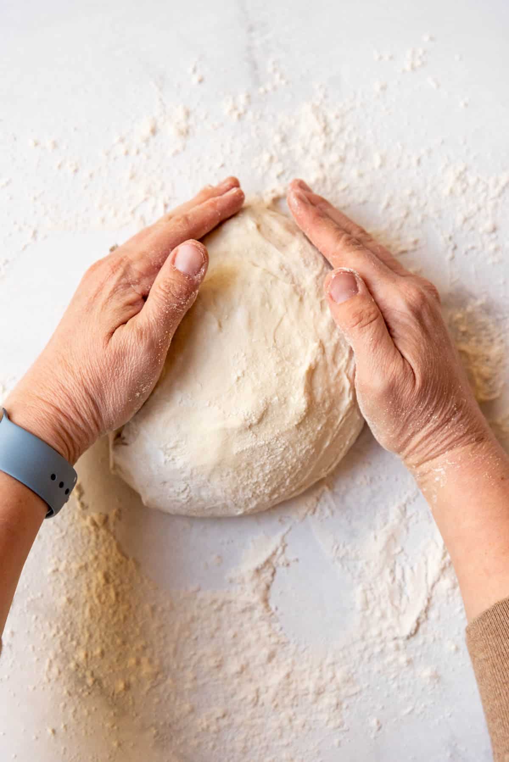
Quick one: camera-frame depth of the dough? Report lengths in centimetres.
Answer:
51.7 centimeters
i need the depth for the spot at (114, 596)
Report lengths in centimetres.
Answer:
56.2 centimeters
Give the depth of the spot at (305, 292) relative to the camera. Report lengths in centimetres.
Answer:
53.5 centimeters
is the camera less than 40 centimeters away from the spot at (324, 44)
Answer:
No
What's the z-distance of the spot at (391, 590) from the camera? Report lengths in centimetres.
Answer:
57.2 centimeters
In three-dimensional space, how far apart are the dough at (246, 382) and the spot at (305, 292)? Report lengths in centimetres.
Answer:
6.9 centimeters
